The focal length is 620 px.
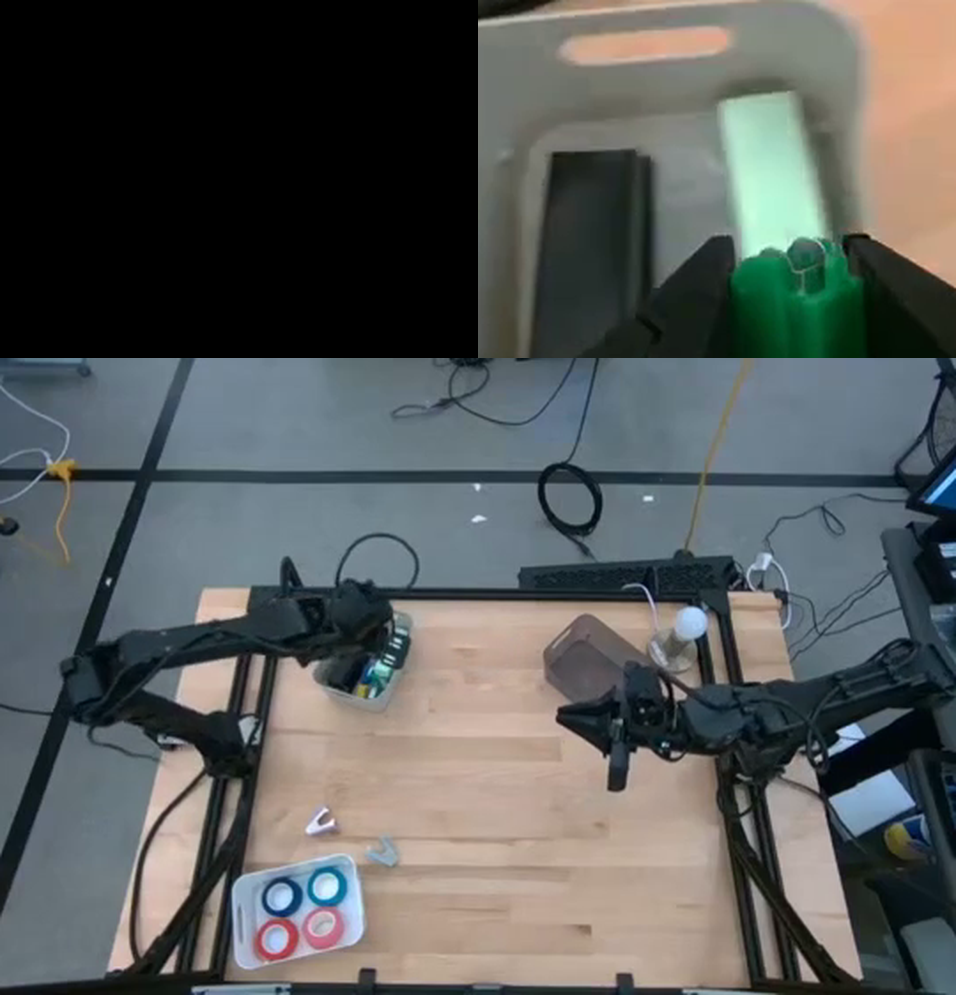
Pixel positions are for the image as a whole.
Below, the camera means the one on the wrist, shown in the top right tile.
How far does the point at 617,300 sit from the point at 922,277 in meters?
0.12

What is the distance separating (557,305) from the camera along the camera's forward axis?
18.8 centimetres

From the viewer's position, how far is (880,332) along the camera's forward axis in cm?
8.7

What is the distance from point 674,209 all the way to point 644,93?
0.157ft

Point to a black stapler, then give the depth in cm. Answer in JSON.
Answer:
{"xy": [590, 249], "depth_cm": 19.5}

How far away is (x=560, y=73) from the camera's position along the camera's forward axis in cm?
19.7

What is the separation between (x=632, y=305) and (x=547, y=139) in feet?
0.22

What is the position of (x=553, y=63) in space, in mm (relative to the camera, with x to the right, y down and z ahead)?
(-52, -37, 194)

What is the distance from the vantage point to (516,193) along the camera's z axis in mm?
212

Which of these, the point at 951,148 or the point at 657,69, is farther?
the point at 951,148

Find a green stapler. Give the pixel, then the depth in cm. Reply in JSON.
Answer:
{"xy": [787, 355], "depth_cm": 8.3}

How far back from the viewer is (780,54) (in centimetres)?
19.8

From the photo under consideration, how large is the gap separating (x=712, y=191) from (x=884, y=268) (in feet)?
0.50

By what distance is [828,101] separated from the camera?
0.20 m

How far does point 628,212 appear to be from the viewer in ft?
0.66

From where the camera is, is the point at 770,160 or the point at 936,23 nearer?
the point at 770,160

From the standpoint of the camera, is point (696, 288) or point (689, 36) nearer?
point (696, 288)

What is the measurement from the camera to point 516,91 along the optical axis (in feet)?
0.63

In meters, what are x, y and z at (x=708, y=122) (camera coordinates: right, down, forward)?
(-0.003, -0.022, 0.240)
